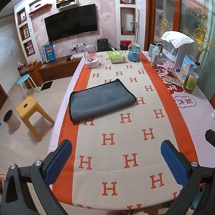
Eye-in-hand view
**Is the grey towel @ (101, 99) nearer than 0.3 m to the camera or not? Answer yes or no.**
No

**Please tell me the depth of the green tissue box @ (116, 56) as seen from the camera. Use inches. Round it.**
It's roughly 28 in from the lens.

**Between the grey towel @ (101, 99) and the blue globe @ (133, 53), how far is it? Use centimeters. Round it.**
My estimate is 50 cm.

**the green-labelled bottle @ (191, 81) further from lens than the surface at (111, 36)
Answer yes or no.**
No

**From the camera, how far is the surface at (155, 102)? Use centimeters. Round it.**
Maybe 46 cm.

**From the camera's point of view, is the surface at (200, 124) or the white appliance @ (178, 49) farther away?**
I think the white appliance @ (178, 49).

